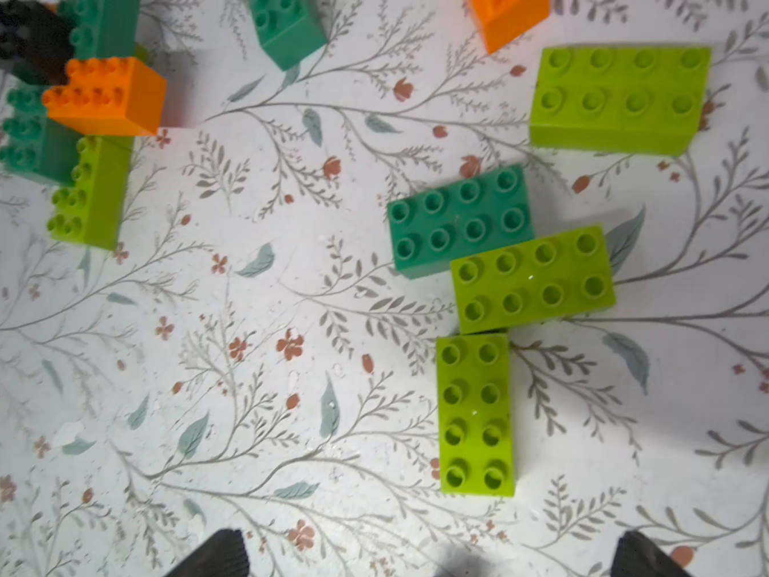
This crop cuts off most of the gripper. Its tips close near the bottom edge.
Q1. Distance from the jaw tips to the orange brick at pixel (108, 101) along the approach axis, in mm? Leave out the unit.
A1. 181

Q2. How distant is the lime green brick at pixel (615, 98) from the gripper fingertips, in mm? Leave out the unit.
A2. 169

Q3. To center the gripper on the orange brick at pixel (108, 101), go left or right?
A3. left

